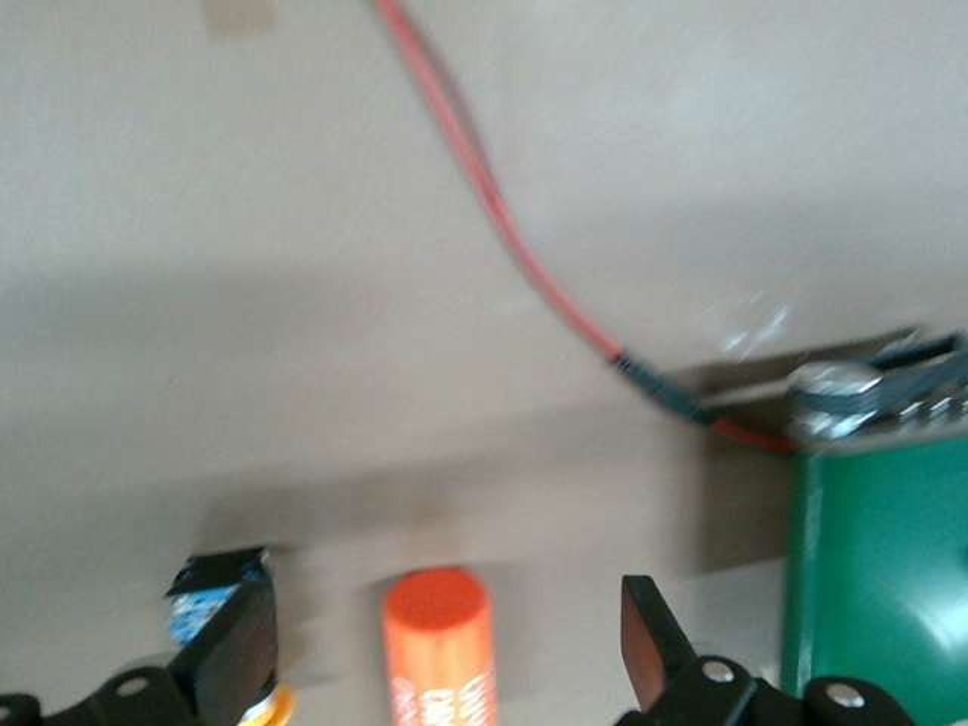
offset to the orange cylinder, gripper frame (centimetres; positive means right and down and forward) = (-1.0, +5.5, +7.0)
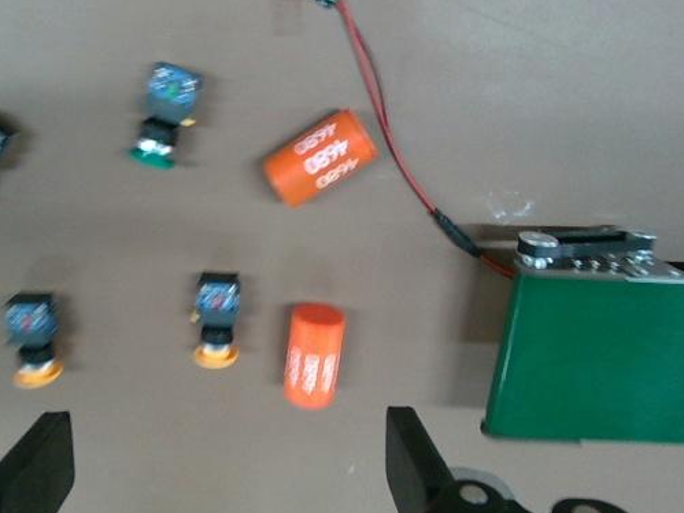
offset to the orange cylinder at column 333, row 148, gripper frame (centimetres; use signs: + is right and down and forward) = (+6.1, -9.4, +24.4)
